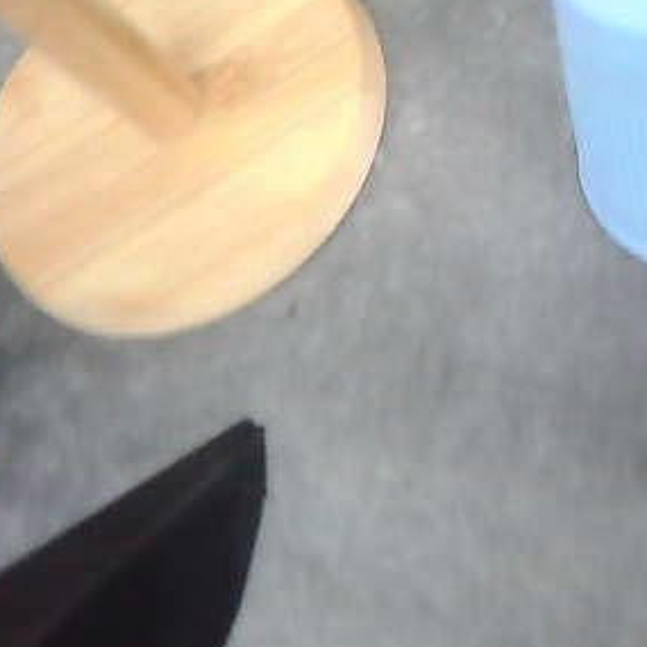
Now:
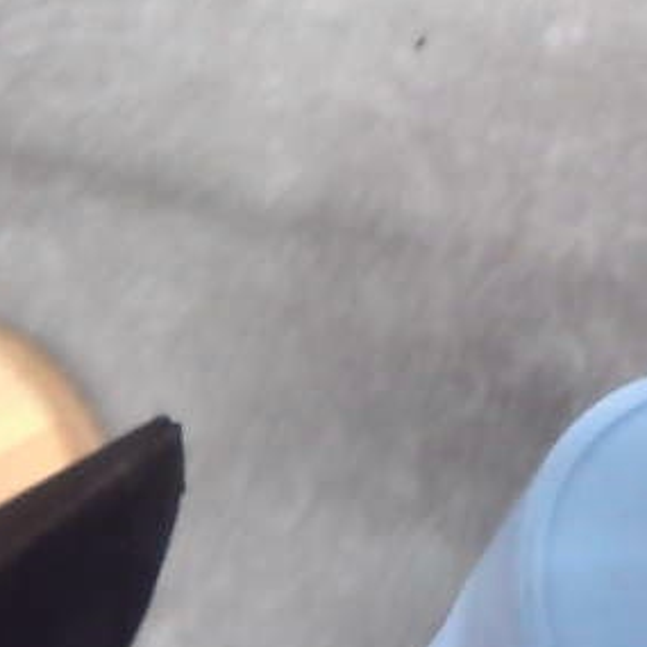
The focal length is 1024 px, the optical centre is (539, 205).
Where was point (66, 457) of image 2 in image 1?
[344, 2]
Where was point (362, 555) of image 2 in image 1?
[542, 46]
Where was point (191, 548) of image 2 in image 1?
[429, 57]
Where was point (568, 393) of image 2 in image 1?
out of view
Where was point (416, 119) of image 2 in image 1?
out of view
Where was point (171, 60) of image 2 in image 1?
out of view
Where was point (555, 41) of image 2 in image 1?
out of view
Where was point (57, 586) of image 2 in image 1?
on the gripper
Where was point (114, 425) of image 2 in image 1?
out of view
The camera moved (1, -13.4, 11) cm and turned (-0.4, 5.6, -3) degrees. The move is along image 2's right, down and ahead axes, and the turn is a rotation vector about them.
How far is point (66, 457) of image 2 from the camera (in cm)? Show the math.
Same point in image 1: (344, 2)
Lens distortion: small
Corrected for the turn = (344, 2) rotated by (0.4, -5.6, 3) degrees = (249, -23)
Parallax in y = -23 - 457 = -480 px
Pixels from centre = -23 - 205 = -228 px
Depth = (focal length · move down - pixels from centre · move ahead) / parallax = (1024 · (-13.4) - (-228) · 11) / (-480) = (-13721.6 - (-2508)) / (-480) = -11213.6 / (-480) = 23.4 cm
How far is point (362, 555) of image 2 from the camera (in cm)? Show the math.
Same point in image 1: (542, 46)
Lens distortion: small
Corrected for the turn = (542, 46) rotated by (0.4, -5.6, 3) degrees = (450, 36)
Parallax in y = 36 - 555 = -519 px
Pixels from centre = 36 - 205 = -169 px
Depth = (focal length · move down - pixels from centre · move ahead) / parallax = (1024 · (-13.4) - (-169) · 11) / (-519) = (-13721.6 - (-1859)) / (-519) = -11862.6 / (-519) = 22.9 cm
